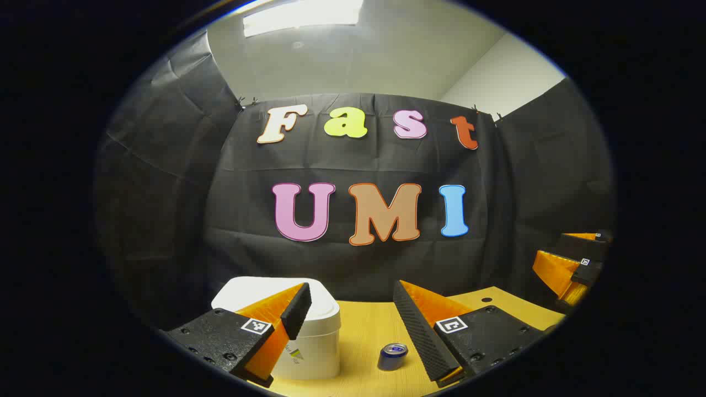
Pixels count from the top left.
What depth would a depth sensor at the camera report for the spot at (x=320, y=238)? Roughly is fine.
roughly 776 mm

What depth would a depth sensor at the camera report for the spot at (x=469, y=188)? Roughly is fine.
roughly 776 mm

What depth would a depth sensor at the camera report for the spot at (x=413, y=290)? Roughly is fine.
roughly 121 mm

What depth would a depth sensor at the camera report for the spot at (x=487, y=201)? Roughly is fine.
roughly 740 mm

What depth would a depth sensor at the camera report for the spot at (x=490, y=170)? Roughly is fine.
roughly 760 mm

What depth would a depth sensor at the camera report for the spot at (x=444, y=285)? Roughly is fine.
roughly 714 mm

